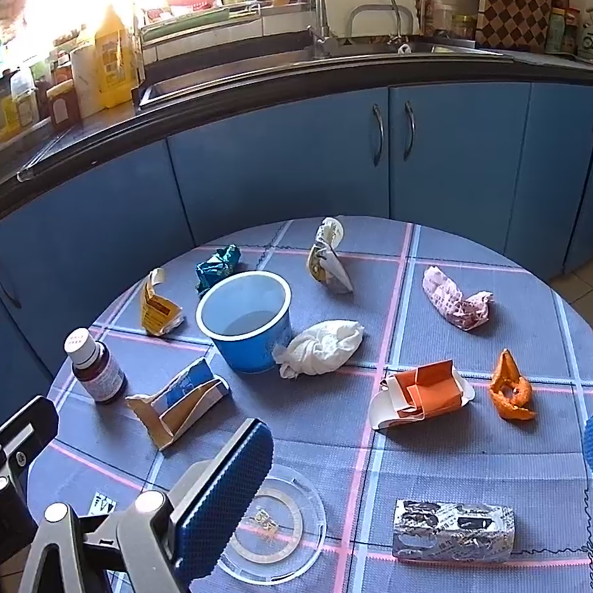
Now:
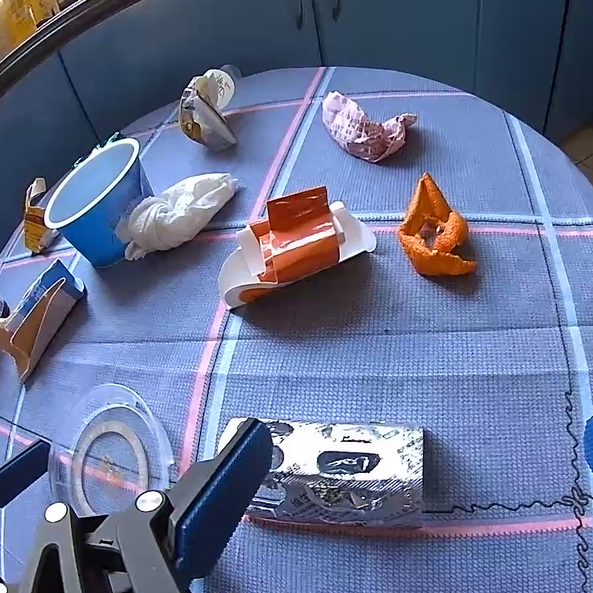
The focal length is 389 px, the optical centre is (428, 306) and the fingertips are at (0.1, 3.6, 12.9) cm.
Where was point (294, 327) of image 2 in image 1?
[423, 445]
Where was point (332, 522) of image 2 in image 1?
[456, 559]
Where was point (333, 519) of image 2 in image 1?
[459, 557]
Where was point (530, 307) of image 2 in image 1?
[566, 441]
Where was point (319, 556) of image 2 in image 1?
[443, 581]
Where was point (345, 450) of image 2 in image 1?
[472, 517]
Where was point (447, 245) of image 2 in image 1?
[520, 401]
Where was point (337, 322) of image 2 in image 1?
[452, 444]
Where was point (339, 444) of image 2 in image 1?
[468, 513]
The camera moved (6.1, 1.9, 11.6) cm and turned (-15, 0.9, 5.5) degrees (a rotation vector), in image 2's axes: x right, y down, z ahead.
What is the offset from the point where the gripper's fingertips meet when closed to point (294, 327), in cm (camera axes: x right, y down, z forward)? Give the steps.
Match in image 1: (423, 445)
Lens distortion: small
Corrected for the turn = (423, 445) rotated by (15, -0.9, -5.5) degrees = (425, 338)
Parallax in x = 425 - 294 = 131 px
Pixels from centre = 425 - 428 = -3 px
Depth = (focal length × move right - pixels from centre × move ahead) / parallax = (389 × 6.1 - (-3) × 11.6) / 131 = (2372.9 - (-34.8)) / 131 = 2407.7 / 131 = 18.4 cm
Right of the camera ≈ -6.6 cm
Down from the camera ≈ 1.0 cm
Offset = (right, down, depth) - fingertips = (-6.6, 1.0, 18.4) - (0.1, 3.6, 12.9) = (-6.7, -2.6, 5.5) cm
Between the fingers? no
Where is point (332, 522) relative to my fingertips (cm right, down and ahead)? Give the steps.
Match in image 1: (456, 559)
Lens distortion: too large to triangulate
Depth ≈ 12.2 cm
Right of the camera ≈ -3.5 cm
Down from the camera ≈ 7.8 cm
Offset = (right, down, depth) - fingertips = (-3.5, 7.8, 12.2) - (0.1, 3.6, 12.9) = (-3.6, 4.2, -0.7) cm
Between the fingers? no
